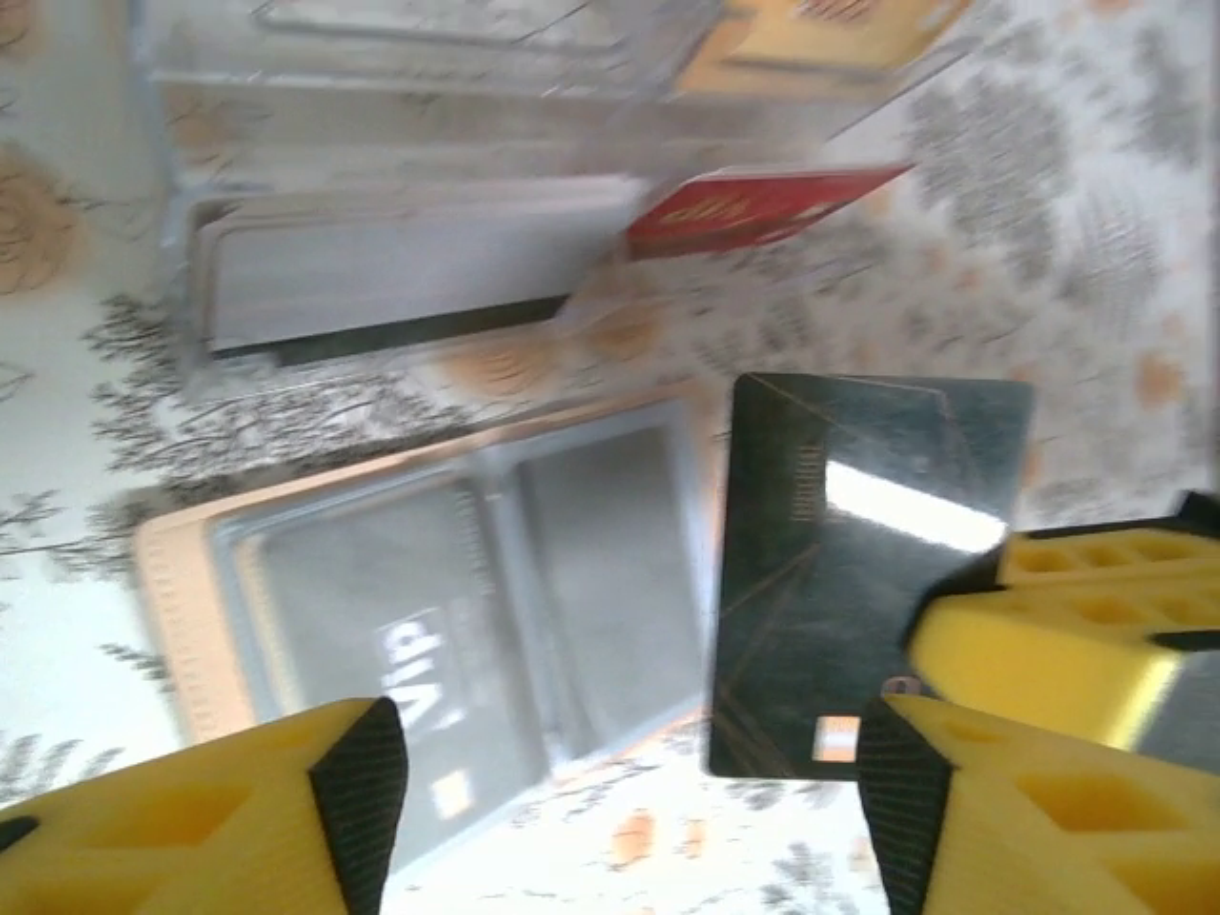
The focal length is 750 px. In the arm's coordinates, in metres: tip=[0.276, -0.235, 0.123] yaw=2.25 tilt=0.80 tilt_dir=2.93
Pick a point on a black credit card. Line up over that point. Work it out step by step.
Black credit card: at (870, 485)
Where the gripper would land: (366, 617)
Offset right in the picture ≈ 0.058 m
Offset up in the picture ≈ 0.029 m
Picture right, in the arm's axes = (cos(yaw), sin(yaw)) = (cos(2.25), sin(2.25)) = (-0.628, 0.778)
Picture up, in the arm's axes = (-sin(yaw), cos(yaw)) = (-0.778, -0.628)
Move = offset right × picture right + offset up × picture up = 0.058 × (-0.628, 0.778) + 0.029 × (-0.778, -0.628) = (-0.059, 0.027) m
Goal = tip + move = (0.276, -0.235) + (-0.059, 0.027) = (0.217, -0.208) m
Length of the move = √((-0.059)² + 0.027²) = 0.065 m
Lined up already (within 0.02 m)? 0.065 ≥ 0.02, so no
